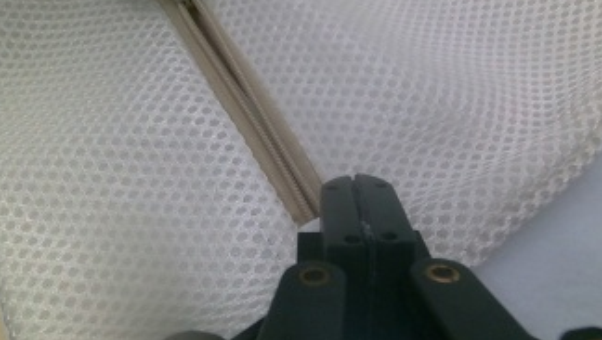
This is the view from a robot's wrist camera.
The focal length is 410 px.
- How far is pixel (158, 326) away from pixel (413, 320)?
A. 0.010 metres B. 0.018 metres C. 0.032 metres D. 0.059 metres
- D. 0.059 metres
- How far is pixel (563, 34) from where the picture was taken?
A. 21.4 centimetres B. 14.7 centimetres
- B. 14.7 centimetres
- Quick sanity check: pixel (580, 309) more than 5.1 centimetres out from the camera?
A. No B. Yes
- B. Yes
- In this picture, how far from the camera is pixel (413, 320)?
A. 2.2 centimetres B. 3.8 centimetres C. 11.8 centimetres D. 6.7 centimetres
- D. 6.7 centimetres
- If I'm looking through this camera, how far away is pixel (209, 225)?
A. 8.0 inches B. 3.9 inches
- B. 3.9 inches
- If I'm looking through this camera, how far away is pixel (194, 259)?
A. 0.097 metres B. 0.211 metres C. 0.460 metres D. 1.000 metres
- A. 0.097 metres
